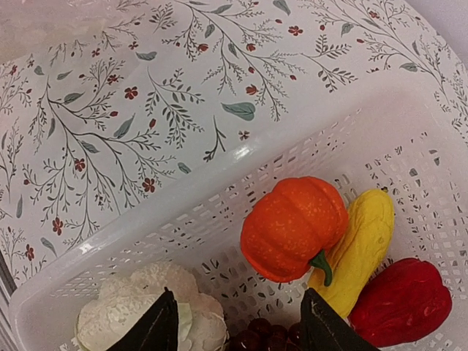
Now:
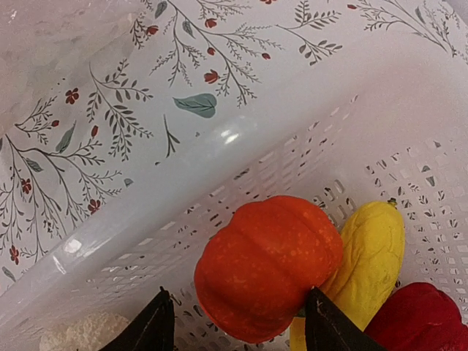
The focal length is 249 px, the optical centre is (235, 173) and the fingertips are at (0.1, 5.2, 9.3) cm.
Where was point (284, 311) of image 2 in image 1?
[306, 249]
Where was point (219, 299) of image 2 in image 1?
[262, 239]
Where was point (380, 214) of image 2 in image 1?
[375, 195]
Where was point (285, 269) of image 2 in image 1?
[309, 220]
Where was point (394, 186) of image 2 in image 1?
[386, 178]
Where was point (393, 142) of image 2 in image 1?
[385, 145]
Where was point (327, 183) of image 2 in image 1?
[337, 175]
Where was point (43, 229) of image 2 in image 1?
[94, 203]
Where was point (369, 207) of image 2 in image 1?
[367, 192]
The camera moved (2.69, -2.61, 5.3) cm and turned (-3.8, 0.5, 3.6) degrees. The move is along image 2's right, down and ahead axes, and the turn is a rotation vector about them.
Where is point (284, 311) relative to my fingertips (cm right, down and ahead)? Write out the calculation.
Match in image 1: (306, 249)
Lens distortion: too large to triangulate
Depth by eye ≈ 9.0 cm
Right of the camera ≈ 2.0 cm
Down from the camera ≈ 5.6 cm
From the fingertips = (right, down, depth) - fingertips = (2.0, 5.6, 9.0) - (0.1, 5.2, 9.3) = (1.9, 0.4, -0.3) cm
Between the fingers? yes
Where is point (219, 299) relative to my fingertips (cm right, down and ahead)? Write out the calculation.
Match in image 1: (262, 239)
Lens distortion: too large to triangulate
Depth by eye ≈ 9.3 cm
Right of the camera ≈ -0.7 cm
Down from the camera ≈ 5.2 cm
From the fingertips = (right, down, depth) - fingertips = (-0.7, 5.2, 9.3) - (0.1, 5.2, 9.3) = (-0.8, 0.0, 0.0) cm
Between the fingers? yes
